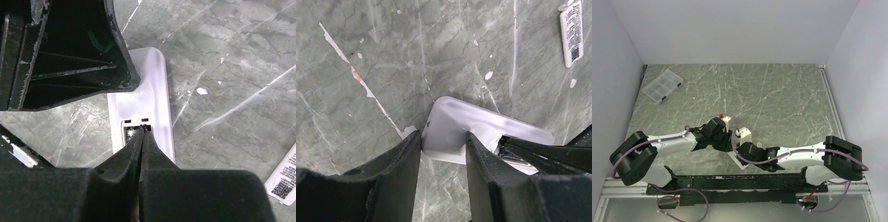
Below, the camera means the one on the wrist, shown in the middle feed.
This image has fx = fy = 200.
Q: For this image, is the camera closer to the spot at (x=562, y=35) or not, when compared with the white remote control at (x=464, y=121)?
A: no
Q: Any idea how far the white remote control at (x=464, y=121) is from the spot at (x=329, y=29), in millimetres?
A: Between the white remote control at (x=464, y=121) and the spot at (x=329, y=29), the distance is 101 millimetres.
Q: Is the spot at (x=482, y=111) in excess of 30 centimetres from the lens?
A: no
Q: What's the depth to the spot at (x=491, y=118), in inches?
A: The spot at (x=491, y=118) lies at roughly 6.1 inches from the camera.
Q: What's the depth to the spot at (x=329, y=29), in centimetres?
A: From the lens, the spot at (x=329, y=29) is about 11.5 centimetres away.
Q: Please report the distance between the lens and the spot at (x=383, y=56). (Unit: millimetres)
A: The camera is separated from the spot at (x=383, y=56) by 130 millimetres.
